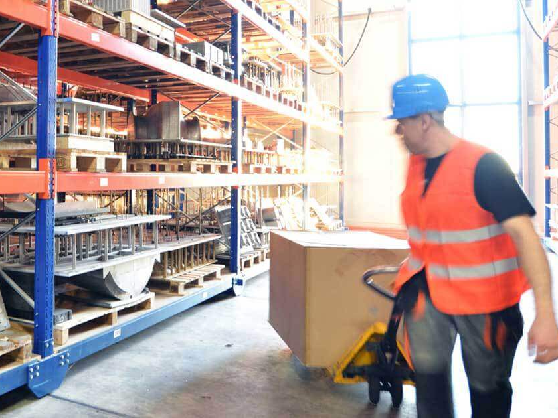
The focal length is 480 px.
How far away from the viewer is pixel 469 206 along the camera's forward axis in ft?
7.52

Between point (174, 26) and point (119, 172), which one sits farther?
point (174, 26)

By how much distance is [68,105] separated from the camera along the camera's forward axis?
4.87m

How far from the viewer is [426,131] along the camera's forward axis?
249 centimetres

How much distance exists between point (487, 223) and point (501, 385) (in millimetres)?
773

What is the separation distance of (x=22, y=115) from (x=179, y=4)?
12.4ft

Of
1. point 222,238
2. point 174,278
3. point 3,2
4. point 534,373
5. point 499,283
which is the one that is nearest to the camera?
point 499,283

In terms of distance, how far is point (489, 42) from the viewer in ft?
56.0

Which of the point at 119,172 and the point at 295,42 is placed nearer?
the point at 119,172

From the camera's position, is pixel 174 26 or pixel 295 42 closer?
pixel 174 26

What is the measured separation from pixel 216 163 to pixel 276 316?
327 cm

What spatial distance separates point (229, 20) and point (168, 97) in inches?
73.1

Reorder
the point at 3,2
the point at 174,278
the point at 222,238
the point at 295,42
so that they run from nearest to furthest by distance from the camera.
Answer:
the point at 3,2, the point at 174,278, the point at 222,238, the point at 295,42

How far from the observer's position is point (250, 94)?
27.1ft

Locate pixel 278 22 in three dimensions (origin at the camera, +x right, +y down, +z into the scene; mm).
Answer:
(-27, -3990, 10322)

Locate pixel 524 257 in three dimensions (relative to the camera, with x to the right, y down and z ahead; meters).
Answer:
(1.05, 0.21, 2.13)

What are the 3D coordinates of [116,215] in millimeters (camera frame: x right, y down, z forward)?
(-2053, 80, 6018)

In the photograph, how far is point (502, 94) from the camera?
16.9 meters

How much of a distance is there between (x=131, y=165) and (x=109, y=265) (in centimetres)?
288

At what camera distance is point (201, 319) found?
6.55 m

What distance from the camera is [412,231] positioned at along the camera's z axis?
2.62 m

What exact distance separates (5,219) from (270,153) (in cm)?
507

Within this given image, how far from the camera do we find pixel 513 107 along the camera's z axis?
55.1 ft
